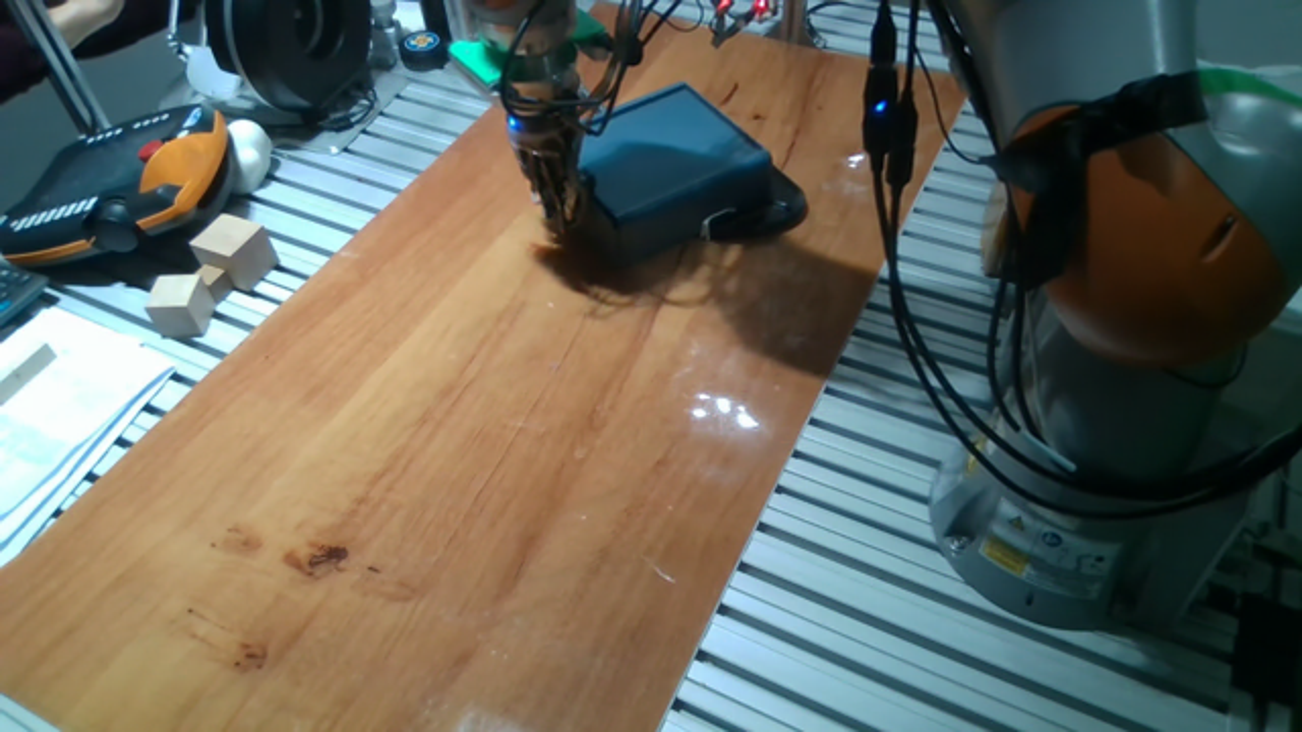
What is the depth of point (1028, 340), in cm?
71.5
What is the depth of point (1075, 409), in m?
0.670
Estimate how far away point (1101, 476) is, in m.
0.662
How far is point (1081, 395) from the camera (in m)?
0.670
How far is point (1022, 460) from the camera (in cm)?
69.8
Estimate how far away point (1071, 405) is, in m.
0.672
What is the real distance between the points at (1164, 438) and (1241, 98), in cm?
22.8
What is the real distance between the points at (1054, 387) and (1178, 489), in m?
0.110
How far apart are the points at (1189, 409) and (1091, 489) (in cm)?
8.4
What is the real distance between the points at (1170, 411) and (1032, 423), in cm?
9.0
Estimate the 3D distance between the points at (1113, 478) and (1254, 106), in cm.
25.8
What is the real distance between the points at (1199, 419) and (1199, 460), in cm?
3.1
